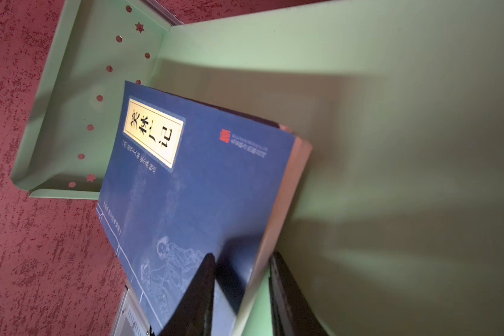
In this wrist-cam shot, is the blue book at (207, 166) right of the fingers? nope
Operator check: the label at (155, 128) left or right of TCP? left
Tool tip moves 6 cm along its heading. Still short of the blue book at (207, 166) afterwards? nope
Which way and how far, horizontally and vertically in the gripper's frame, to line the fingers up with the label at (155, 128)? 6.5 cm to the left, then 3.4 cm up
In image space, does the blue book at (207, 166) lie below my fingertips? nope
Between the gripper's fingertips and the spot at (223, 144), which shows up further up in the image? the spot at (223, 144)
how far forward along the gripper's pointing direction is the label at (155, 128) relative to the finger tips about 8.1 cm
